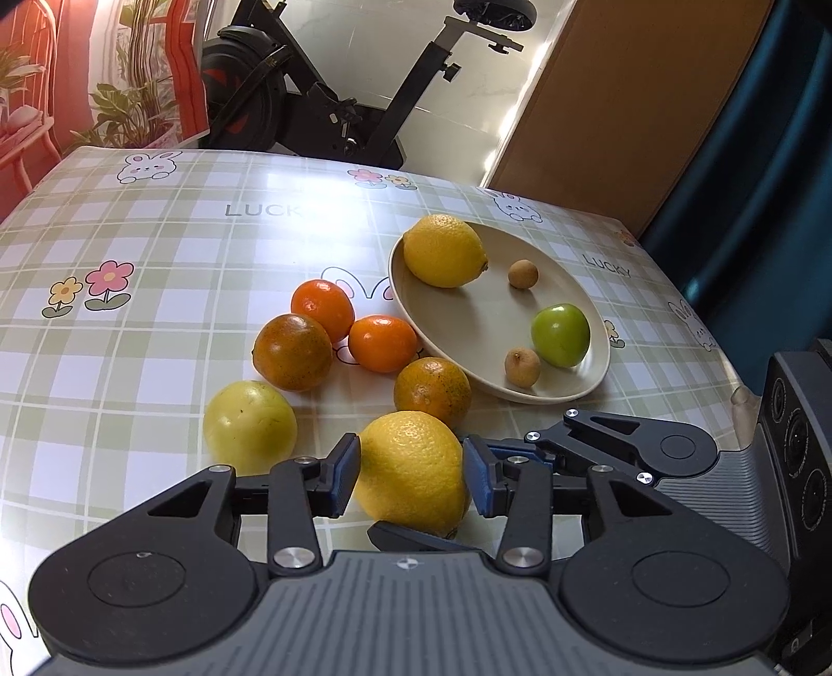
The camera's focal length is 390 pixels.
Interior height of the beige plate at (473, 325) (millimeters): 23 mm
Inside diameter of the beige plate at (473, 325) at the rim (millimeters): 181 mm
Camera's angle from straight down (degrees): 45°
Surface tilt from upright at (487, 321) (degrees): 89°
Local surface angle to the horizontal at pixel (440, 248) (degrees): 63°
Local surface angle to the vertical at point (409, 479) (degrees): 53°
